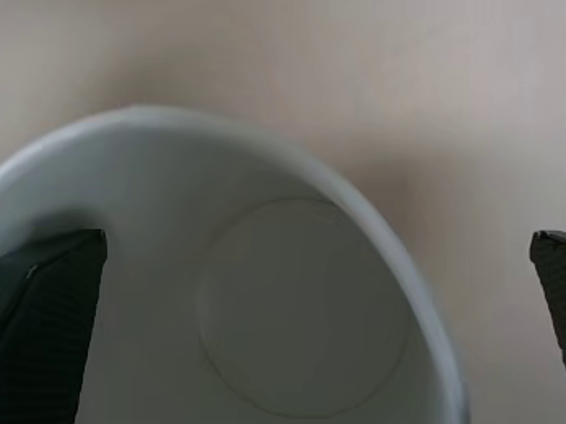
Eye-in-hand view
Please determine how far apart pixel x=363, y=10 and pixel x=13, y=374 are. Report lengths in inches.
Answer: 5.1
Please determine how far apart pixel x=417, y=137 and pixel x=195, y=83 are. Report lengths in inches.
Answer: 2.4
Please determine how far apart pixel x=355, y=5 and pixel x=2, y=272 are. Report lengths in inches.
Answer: 4.7
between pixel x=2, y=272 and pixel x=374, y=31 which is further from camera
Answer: pixel x=374, y=31
